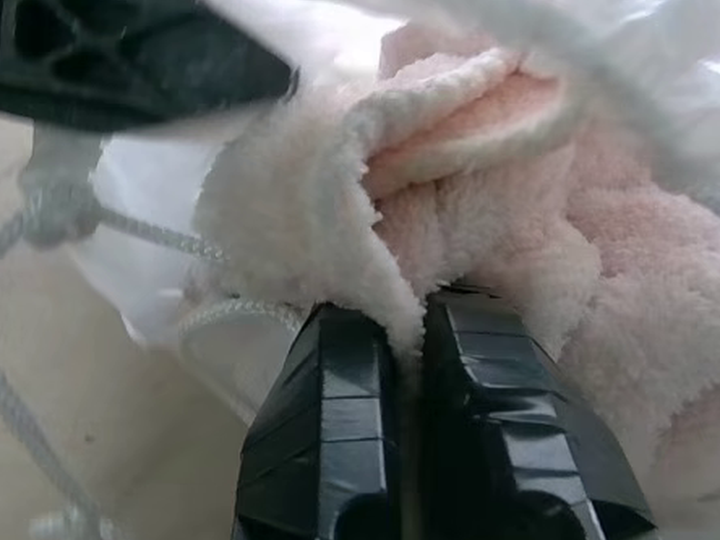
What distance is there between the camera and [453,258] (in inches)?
3.30

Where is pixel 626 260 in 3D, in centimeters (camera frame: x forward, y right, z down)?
(9.0, 3.7, -0.1)

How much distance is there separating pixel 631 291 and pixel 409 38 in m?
0.045

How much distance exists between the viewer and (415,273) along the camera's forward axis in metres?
0.082

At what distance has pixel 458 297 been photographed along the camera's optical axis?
0.251 feet

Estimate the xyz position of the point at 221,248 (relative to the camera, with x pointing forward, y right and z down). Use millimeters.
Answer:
(91, -20, -3)

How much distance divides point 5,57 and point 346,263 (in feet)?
0.180

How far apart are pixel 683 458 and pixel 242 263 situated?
0.067 metres

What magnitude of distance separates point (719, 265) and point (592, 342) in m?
0.020

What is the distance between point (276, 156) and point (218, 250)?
1.8cm

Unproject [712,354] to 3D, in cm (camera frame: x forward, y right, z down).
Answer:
(8.6, 4.6, 1.1)

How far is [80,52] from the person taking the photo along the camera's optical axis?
85mm

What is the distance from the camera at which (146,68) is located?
88mm

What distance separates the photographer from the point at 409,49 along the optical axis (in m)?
0.088

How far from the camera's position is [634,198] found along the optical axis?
3.69 inches

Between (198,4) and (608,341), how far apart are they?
71 mm

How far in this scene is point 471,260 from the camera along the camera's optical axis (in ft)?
0.278

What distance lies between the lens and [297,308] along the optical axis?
0.280ft
